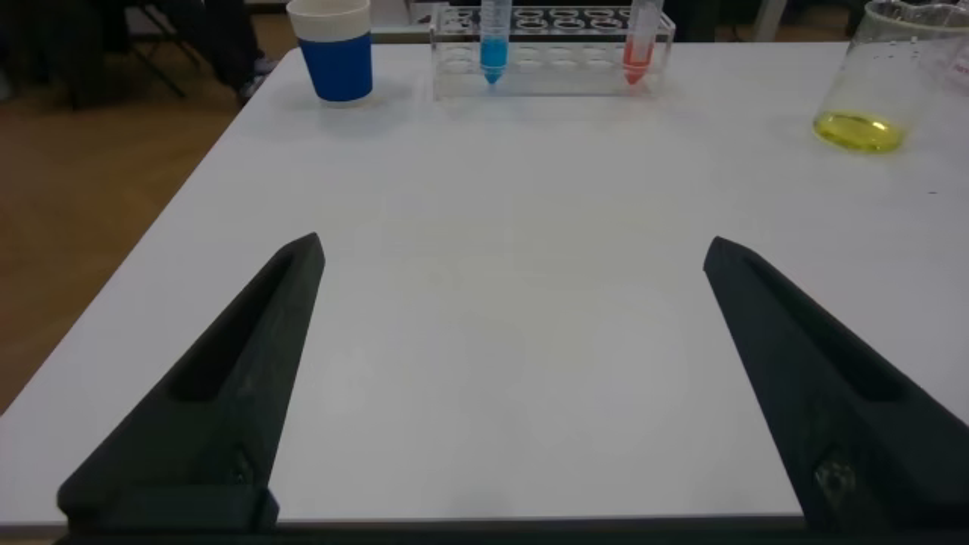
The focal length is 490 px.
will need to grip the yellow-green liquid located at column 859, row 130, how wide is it 3.0 centimeters
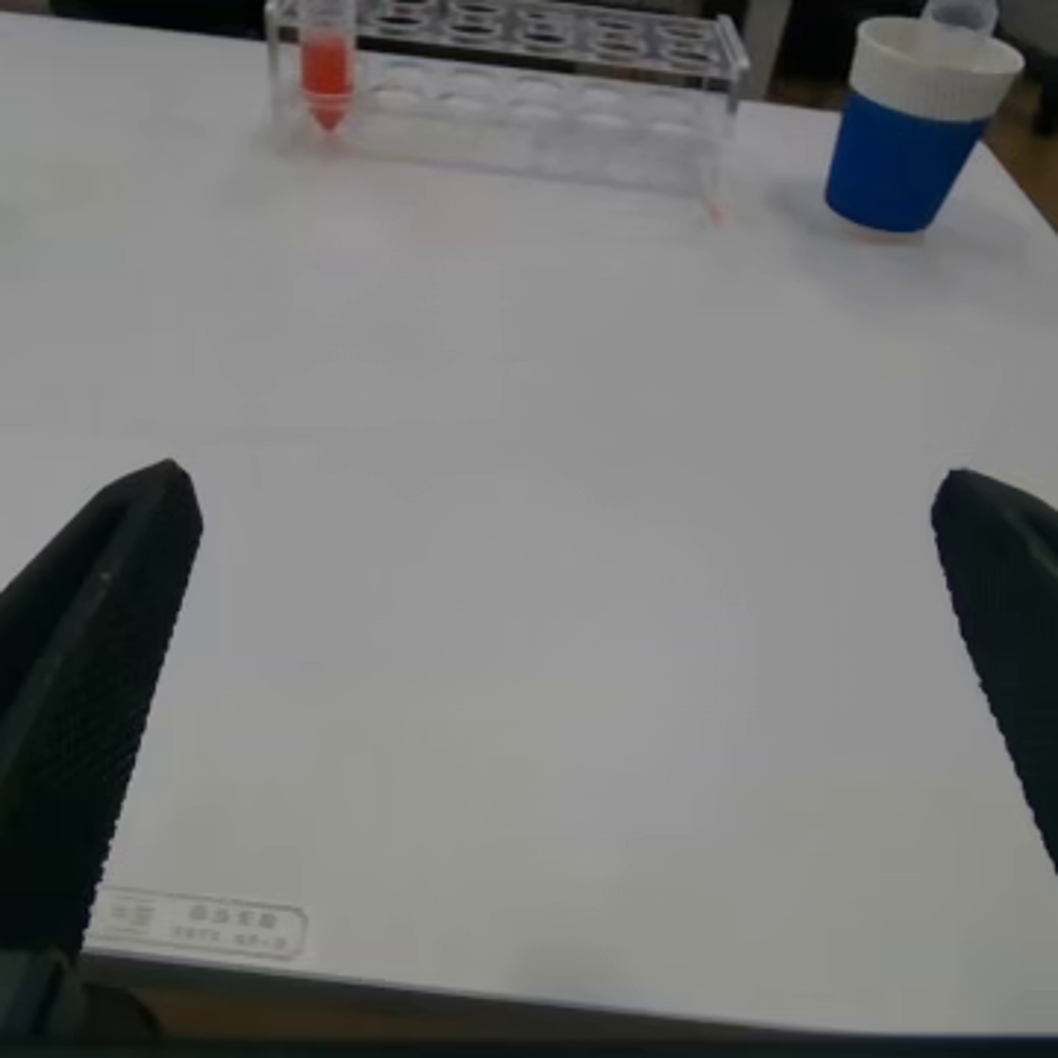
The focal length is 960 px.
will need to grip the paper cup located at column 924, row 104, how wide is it 6.2 centimeters
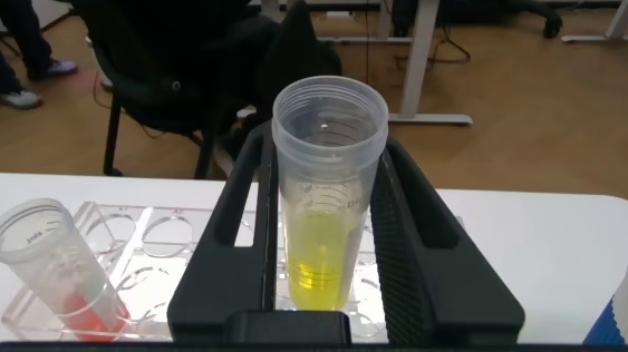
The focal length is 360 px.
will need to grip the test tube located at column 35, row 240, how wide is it 3.1 centimeters
